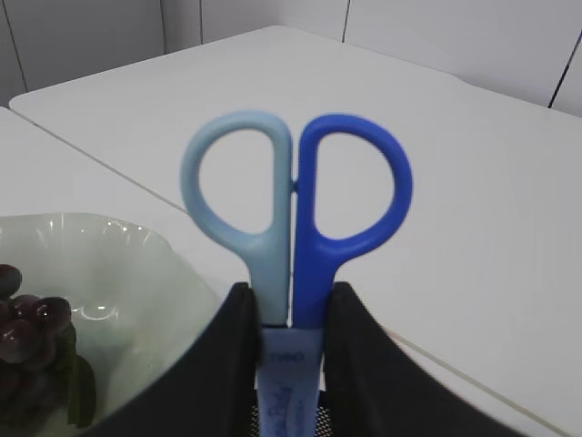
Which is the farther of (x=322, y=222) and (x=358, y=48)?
(x=358, y=48)

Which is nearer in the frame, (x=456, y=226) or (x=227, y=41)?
(x=456, y=226)

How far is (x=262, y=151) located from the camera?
21.18 inches

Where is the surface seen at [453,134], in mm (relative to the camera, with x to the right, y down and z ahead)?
(216, -91, 605)

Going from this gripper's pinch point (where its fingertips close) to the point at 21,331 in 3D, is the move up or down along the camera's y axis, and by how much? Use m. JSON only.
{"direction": "down", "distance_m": 0.034}

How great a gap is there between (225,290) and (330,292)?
0.841 ft

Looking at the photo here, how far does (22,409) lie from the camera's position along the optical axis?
9.08 inches

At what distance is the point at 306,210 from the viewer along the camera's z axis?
0.330 feet

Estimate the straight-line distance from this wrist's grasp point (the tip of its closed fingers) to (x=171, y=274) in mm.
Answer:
205

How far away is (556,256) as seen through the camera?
411 millimetres

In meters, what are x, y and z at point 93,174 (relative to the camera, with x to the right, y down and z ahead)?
(-0.211, -0.029, 0.474)

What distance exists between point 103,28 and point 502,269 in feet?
3.38

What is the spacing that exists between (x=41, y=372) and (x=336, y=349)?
19.6 cm

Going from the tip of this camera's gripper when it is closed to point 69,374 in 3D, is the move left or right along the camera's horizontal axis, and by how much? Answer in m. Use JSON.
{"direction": "left", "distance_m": 0.122}

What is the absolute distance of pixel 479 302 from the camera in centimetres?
36.0

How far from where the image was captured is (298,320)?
0.362 ft

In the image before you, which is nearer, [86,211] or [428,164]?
[86,211]

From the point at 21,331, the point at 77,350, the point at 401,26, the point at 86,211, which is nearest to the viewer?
the point at 21,331

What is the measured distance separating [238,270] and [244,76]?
1.485 ft

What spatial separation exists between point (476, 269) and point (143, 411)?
1.229 feet

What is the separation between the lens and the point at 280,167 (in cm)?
9.7

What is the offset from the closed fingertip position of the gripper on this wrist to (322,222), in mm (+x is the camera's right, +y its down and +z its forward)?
(30, -5, 311)

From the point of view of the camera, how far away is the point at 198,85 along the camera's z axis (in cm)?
69.6

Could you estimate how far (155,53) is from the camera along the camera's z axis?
4.005ft

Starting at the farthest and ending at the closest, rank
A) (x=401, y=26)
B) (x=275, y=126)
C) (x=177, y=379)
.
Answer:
1. (x=401, y=26)
2. (x=275, y=126)
3. (x=177, y=379)

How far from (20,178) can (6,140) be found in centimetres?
9.3

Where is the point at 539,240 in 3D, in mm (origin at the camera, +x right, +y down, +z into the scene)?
(235, 37, 429)
